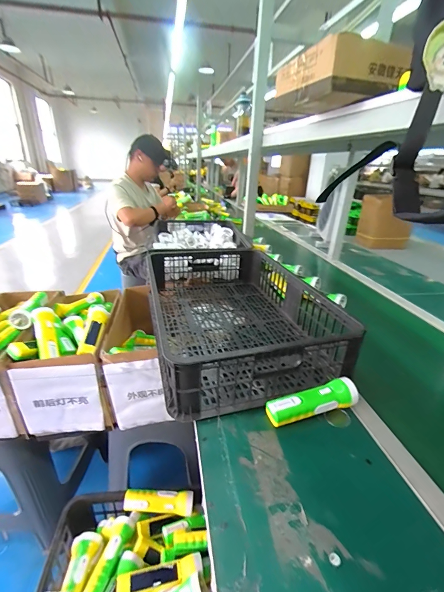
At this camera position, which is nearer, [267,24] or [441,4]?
[441,4]

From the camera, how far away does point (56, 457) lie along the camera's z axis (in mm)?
1261

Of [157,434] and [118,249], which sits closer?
[157,434]

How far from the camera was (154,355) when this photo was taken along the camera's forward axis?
2.371 feet

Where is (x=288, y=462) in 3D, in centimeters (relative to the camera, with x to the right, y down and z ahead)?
(10.6, 26.4, 46.4)

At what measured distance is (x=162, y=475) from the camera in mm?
1190

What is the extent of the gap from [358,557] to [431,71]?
56.6 centimetres

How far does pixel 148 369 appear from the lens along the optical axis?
2.437ft

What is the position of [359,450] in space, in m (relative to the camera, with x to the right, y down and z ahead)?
(0.227, 0.257, 0.487)

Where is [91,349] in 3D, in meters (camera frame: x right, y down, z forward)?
(-0.324, 0.133, 0.727)

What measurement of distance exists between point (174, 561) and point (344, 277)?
1.309 metres

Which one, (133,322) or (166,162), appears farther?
(166,162)

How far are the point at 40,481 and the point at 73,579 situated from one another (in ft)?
1.232

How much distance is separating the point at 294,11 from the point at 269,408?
160.7 centimetres

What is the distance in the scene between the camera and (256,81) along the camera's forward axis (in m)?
1.104

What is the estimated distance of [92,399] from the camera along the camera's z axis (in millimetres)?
746

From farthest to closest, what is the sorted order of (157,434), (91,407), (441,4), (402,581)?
(157,434) → (91,407) → (441,4) → (402,581)

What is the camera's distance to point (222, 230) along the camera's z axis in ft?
5.156

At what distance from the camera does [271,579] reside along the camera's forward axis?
1.085 feet

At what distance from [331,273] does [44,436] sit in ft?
4.520

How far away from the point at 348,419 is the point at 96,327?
672mm

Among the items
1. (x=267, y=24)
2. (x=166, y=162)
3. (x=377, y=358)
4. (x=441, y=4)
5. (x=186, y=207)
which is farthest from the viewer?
(x=186, y=207)

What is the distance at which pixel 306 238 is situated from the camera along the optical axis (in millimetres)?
2012
